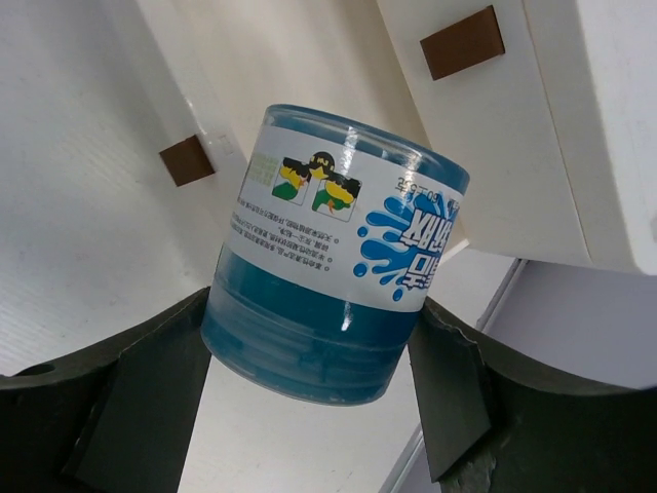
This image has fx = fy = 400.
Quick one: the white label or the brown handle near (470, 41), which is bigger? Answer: the white label
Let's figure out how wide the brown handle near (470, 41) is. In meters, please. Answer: 0.019 m
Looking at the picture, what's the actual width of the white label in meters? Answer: 0.036 m
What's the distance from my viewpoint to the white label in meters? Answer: 0.098 m
